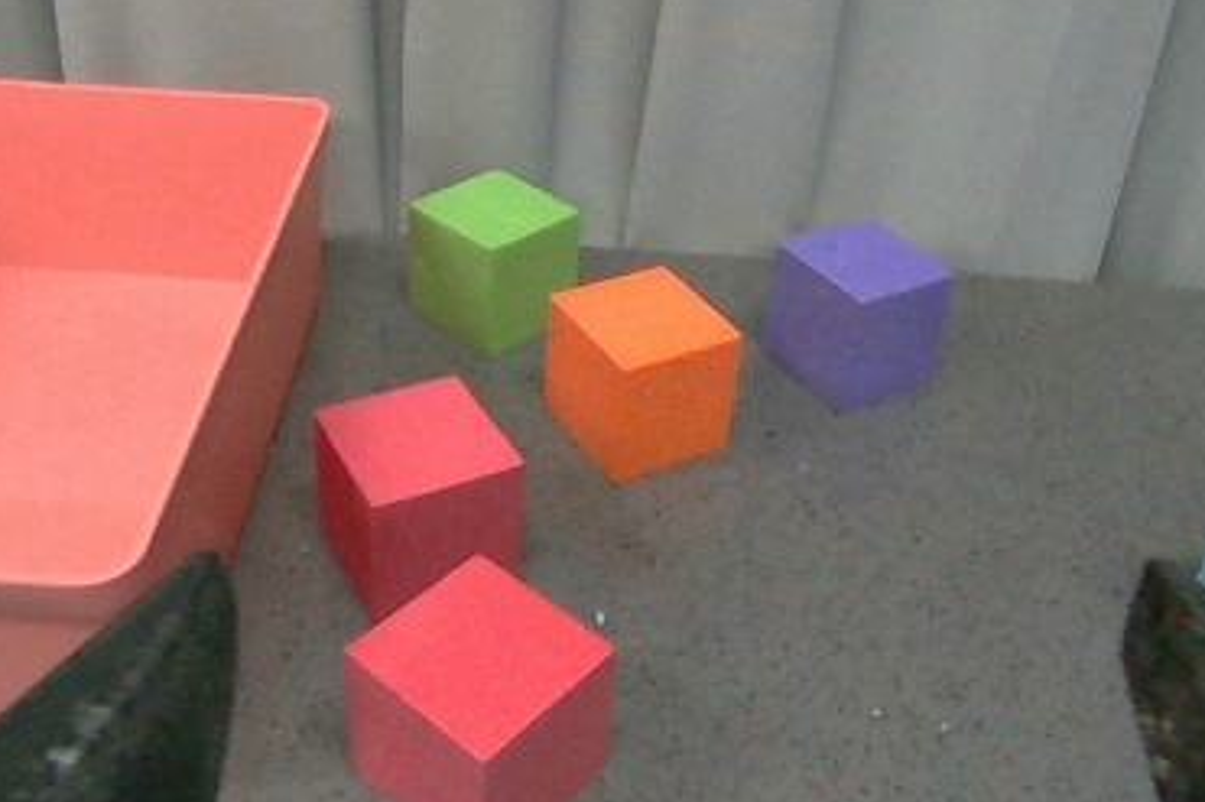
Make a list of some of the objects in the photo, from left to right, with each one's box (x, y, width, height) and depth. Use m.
pink cube: [315, 377, 208, 243]; 0.451 m
green cube: [409, 172, 172, 182]; 0.595 m
orange cube: [546, 266, 198, 218]; 0.520 m
purple cube: [763, 221, 192, 191]; 0.573 m

